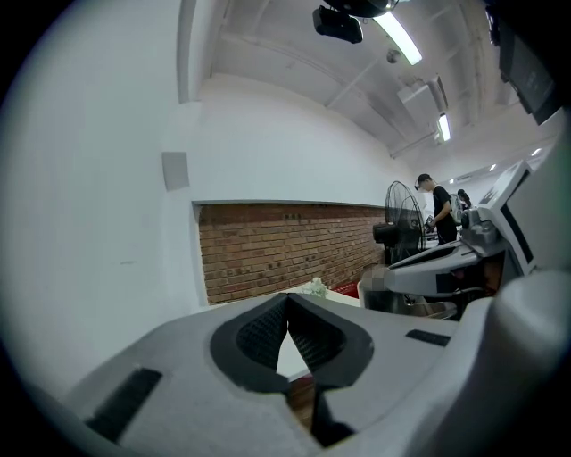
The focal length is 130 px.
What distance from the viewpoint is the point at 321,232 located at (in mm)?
1388

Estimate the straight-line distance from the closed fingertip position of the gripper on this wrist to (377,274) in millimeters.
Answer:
105

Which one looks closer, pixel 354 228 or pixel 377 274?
pixel 377 274

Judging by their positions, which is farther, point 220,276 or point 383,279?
point 220,276

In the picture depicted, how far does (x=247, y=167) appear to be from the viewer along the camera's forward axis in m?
0.968

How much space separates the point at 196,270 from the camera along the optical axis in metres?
0.744

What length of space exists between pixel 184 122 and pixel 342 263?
6.220ft

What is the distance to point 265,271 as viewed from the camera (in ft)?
3.486

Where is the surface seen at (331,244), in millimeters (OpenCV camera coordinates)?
(488, 168, 1428)

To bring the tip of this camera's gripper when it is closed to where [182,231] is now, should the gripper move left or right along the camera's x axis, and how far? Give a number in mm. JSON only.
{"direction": "left", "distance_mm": 617}

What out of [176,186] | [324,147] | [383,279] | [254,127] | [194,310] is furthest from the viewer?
[324,147]

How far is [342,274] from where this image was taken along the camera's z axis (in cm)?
143.5

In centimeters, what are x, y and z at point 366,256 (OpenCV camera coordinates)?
(110.3, 38.8, 169.6)

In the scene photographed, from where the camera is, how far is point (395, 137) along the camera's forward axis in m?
2.460

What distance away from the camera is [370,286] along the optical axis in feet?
0.464

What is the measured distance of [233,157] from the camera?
36.38 inches

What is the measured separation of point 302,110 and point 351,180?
44.57 inches

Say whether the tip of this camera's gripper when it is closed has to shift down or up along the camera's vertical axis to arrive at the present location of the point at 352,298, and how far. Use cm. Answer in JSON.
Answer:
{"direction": "down", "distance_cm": 30.0}

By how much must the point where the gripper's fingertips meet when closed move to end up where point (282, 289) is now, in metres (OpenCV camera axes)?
(-0.046, 0.471, 0.989)

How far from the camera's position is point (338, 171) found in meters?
1.475

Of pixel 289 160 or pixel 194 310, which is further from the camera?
pixel 289 160

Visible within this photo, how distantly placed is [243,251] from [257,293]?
0.356 metres

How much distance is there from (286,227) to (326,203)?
499 mm

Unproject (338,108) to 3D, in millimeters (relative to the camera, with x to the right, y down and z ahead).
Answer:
(901, -2102, 1799)

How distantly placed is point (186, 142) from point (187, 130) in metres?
0.106

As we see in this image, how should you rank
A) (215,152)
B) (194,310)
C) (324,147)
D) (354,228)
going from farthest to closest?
(354,228), (324,147), (215,152), (194,310)

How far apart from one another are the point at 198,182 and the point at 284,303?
98.7cm
